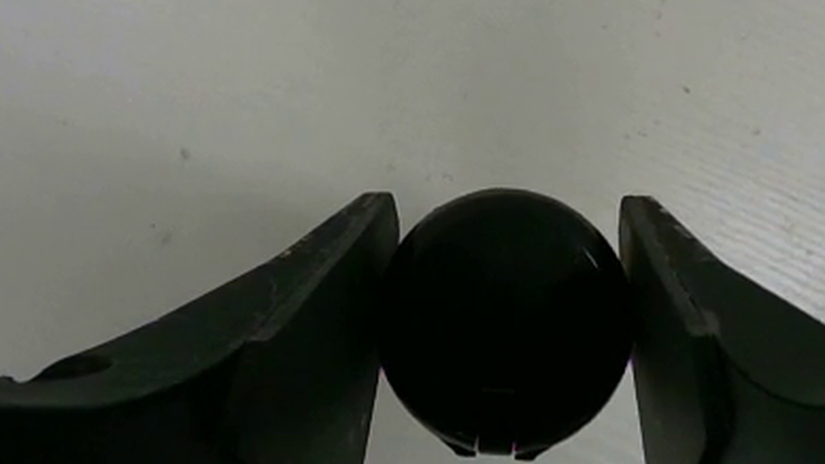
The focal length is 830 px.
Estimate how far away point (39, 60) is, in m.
0.24
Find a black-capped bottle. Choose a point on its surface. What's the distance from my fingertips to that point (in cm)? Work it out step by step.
Where the fingertips would meet: pixel (506, 215), depth: about 14.9 cm
Black-capped bottle: pixel (507, 320), depth: about 12.8 cm
Ahead = object depth - fingertip depth = 12.8 - 14.9 = -2.1 cm
Right of the fingertips: about 0.1 cm
Down from the fingertips: about 1.4 cm
Total distance = sqrt(ahead^2 + right^2 + down^2) = sqrt((-2.1)^2 + 0.1^2 + 1.4^2) = 2.5 cm
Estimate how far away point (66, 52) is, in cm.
24.2
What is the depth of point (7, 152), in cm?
23.7
